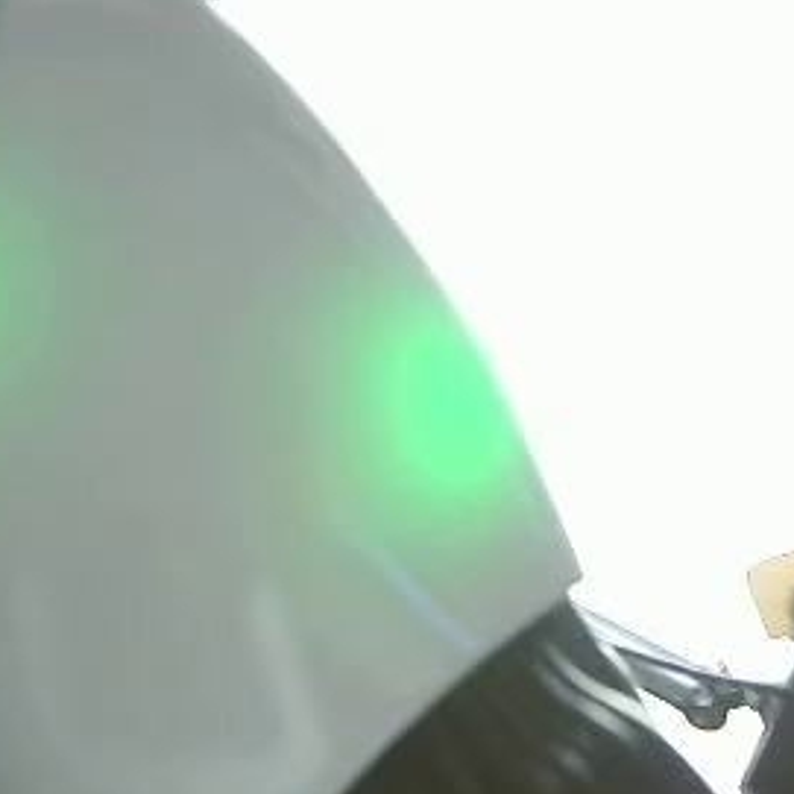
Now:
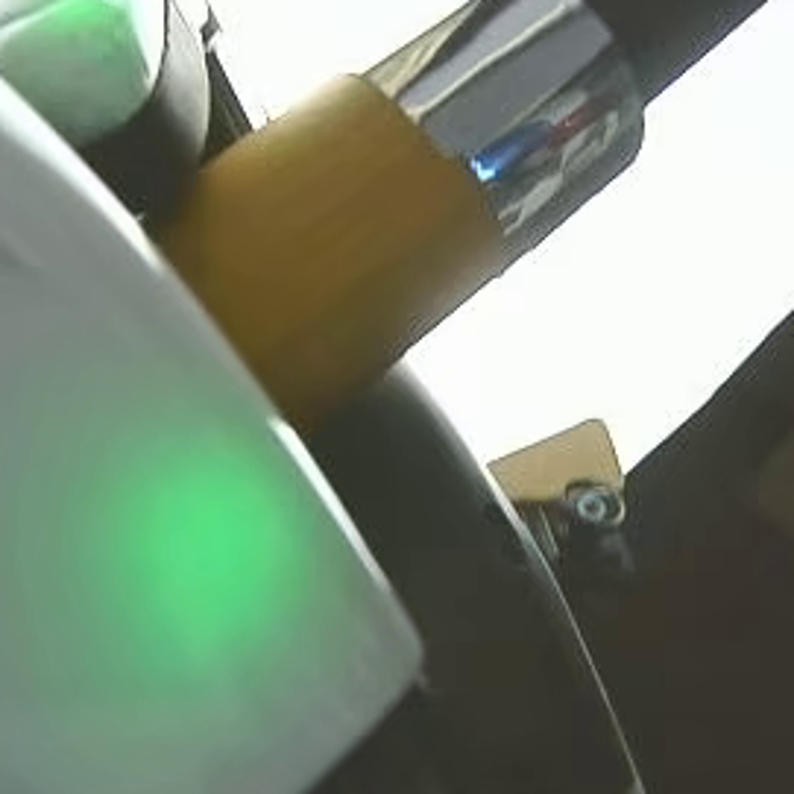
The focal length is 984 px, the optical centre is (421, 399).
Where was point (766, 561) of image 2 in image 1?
out of view
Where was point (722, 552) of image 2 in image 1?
out of view
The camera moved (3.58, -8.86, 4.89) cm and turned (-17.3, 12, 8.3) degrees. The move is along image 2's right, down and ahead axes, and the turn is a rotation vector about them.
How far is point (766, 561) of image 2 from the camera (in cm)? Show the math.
Match in image 1: out of view, so can't triangulate
Depth ≈ 208.2 cm
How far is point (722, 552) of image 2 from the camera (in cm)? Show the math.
Match in image 1: out of view, so can't triangulate
Depth ≈ 210.6 cm
